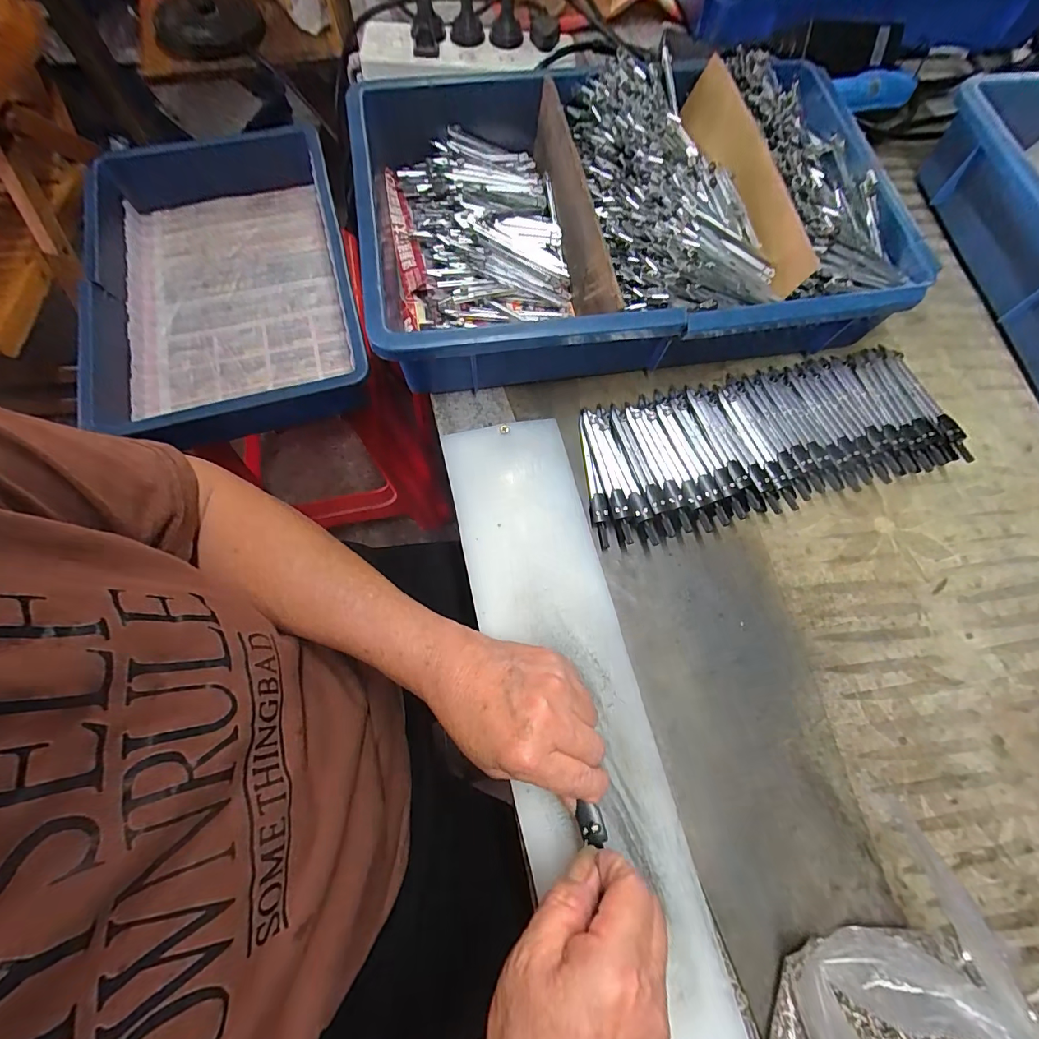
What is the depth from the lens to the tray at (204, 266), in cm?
56.1
